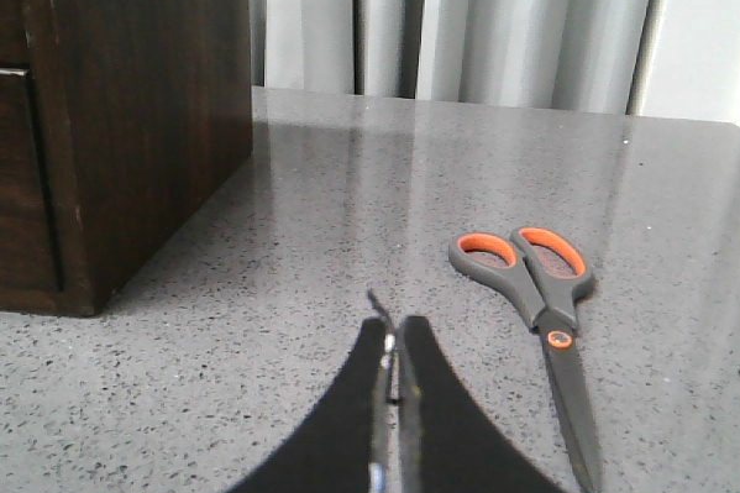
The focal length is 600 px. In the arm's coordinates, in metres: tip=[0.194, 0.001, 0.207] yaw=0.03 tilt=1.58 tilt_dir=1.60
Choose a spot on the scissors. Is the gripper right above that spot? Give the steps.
Scissors: pixel (545, 289)
Spot straight below the gripper: below the image
Gap right in the image ~ 0.077 m
Gap up in the image ~ 0.178 m
Image right, in the arm's axes = (cos(yaw), sin(yaw)) = (cos(0.03), sin(0.03)) = (1.000, 0.030)
Image up, in the arm's axes = (-sin(yaw), cos(yaw)) = (-0.030, 1.000)
Move = gap right * image right + gap up * image up = 0.077 * (1.000, 0.030) + 0.178 * (-0.030, 1.000) = (0.072, 0.180) m
New position = tip + move = (0.194, 0.001) + (0.072, 0.180) = (0.266, 0.181) m
Distance to move = sqrt(0.072**2 + 0.180**2) = 0.194 m
Lined up (within 0.02 m)? 0.194 >= 0.02, so no
